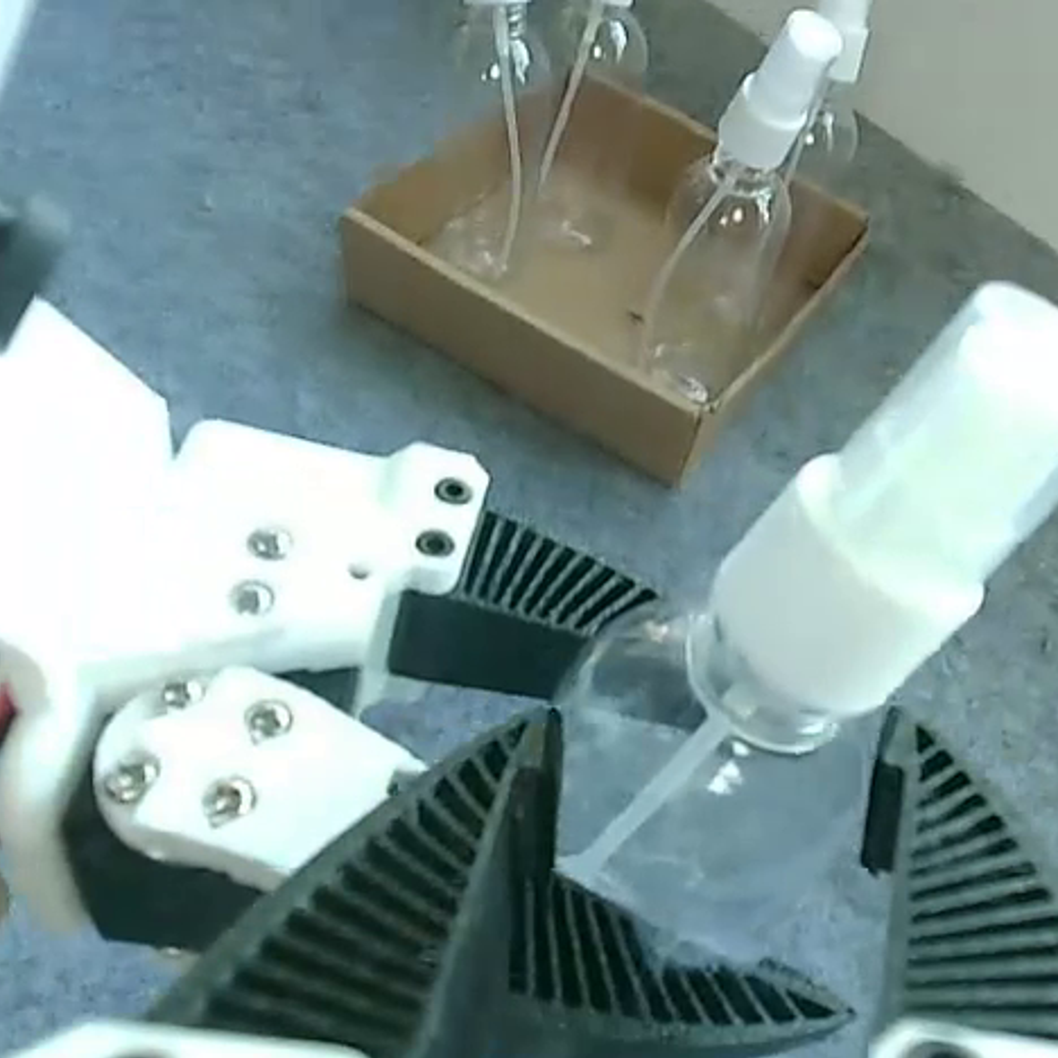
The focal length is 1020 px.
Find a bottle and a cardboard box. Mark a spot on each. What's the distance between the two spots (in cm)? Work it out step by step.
Bottle: pixel (729, 215), depth ≈ 32.2 cm
Cardboard box: pixel (552, 333), depth ≈ 34.2 cm
Gap in the image plane ≈ 6.6 cm
Depth gap = 34.2 - 32.2 = 2.0 cm
Distance = √(gap in the image plane² + depth gap²) = √(6.6² + 2.0²) = 6.9 cm
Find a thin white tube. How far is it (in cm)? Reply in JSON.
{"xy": [512, 111], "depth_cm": 35.3}
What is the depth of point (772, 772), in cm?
11.5
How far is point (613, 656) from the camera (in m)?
0.128
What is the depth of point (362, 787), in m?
0.116
